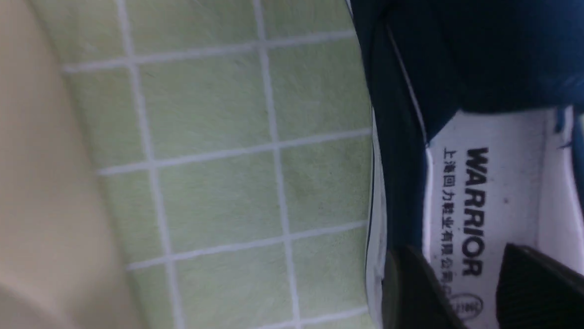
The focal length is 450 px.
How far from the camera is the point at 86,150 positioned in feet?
0.527

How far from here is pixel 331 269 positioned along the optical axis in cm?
18.6

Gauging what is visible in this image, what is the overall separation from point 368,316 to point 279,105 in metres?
0.098

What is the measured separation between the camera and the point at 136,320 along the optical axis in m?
0.173

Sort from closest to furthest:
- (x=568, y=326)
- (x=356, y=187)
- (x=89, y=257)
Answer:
(x=568, y=326) → (x=89, y=257) → (x=356, y=187)

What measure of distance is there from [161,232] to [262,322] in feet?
0.182

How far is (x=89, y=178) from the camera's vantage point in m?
0.160

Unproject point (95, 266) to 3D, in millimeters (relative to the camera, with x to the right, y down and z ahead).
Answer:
(-67, 35, 152)

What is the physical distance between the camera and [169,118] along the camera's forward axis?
0.547ft

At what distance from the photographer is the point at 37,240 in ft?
0.417

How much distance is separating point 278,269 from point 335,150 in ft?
0.177

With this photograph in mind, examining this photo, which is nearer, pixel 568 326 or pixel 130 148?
pixel 568 326

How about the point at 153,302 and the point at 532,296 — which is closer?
the point at 532,296

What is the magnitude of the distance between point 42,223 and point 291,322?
0.104 meters

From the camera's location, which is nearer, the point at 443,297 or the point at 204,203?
the point at 443,297

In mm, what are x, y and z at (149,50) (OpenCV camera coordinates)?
(-51, -41, 162)

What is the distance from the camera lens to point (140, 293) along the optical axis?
0.175m

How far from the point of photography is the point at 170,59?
0.164 m

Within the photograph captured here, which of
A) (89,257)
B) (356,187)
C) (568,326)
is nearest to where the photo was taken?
(568,326)

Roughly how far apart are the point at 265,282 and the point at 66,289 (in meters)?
0.075

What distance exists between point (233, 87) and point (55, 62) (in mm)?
61

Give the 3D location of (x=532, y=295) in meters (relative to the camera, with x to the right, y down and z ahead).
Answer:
(0.054, 0.029, 0.100)

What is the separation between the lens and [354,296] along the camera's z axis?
18.9 cm
